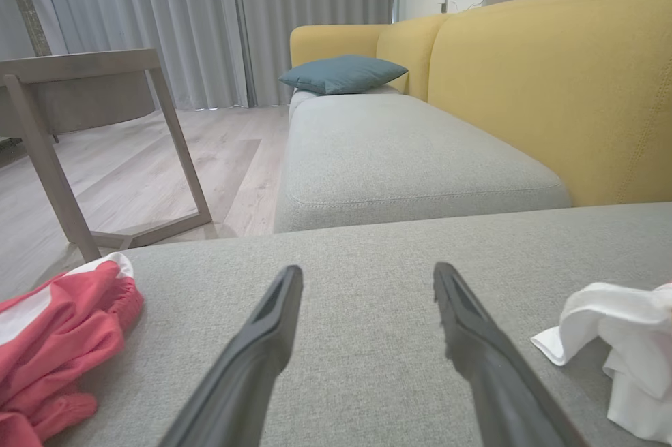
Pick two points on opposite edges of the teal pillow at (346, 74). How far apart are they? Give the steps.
Real span ≈ 65.9 cm
Edges: (279, 78), (406, 71)
Span in the image = √((406 − 279)² + (78 − 71)²) = 127 px
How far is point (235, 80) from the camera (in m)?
3.286
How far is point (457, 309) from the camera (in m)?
0.085
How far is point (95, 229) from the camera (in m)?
1.192
